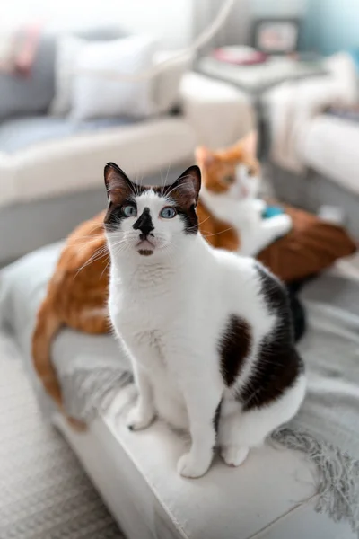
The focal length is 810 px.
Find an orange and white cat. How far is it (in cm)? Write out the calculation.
Position in the image: (91, 251)
Opposite edges: (32, 338), (258, 176)
Size in the image = √((258 − 32)² + (338 − 176)²) = 278 px
Actual size ≈ 45.7 cm
Depth = focal length × actual size ÷ size in the image = 810 × 45.7 ÷ 278 = 133.2 cm
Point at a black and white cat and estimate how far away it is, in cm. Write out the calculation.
Position in the image: (197, 325)
Opposite edges: (113, 163), (250, 446)
Size in the image = √((250 − 113)² + (446 − 163)²) = 314 px
Actual size ≈ 40.3 cm
Depth = focal length × actual size ÷ size in the image = 810 × 40.3 ÷ 314 = 104.0 cm
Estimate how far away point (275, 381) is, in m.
1.103
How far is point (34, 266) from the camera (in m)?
1.475
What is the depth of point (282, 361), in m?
1.109
